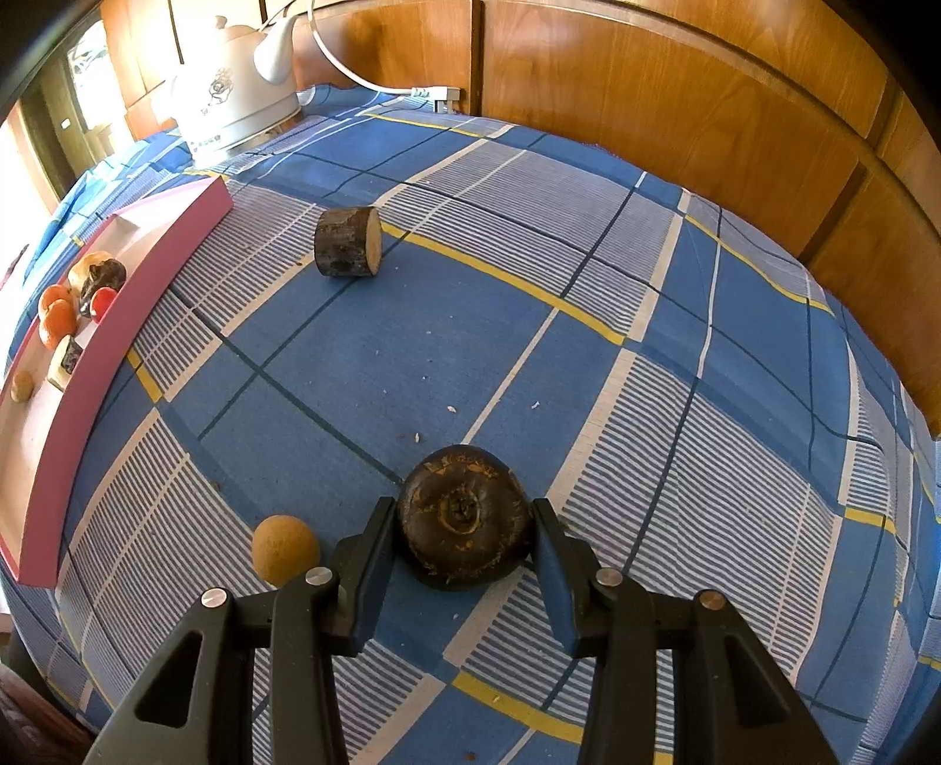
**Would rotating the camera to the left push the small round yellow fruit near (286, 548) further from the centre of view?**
no

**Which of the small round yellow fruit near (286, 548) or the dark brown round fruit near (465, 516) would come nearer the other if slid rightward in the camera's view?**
the small round yellow fruit

